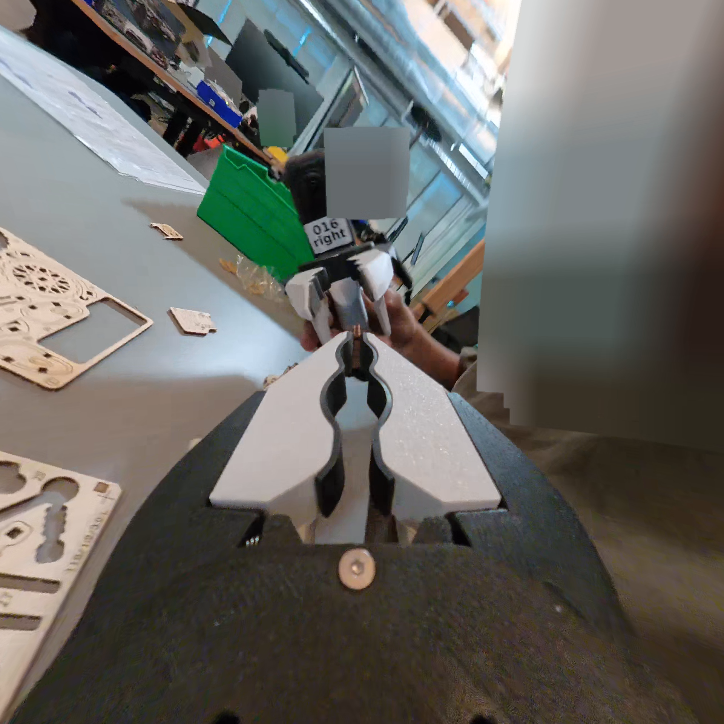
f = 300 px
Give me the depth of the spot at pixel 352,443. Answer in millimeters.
307mm
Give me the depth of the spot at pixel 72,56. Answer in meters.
1.694m
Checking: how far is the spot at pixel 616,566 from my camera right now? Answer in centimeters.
14.8cm
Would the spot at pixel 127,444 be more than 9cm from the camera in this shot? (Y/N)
Y
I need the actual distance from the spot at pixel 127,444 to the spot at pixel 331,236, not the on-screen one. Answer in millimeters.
229mm
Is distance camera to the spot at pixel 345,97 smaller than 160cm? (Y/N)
Y
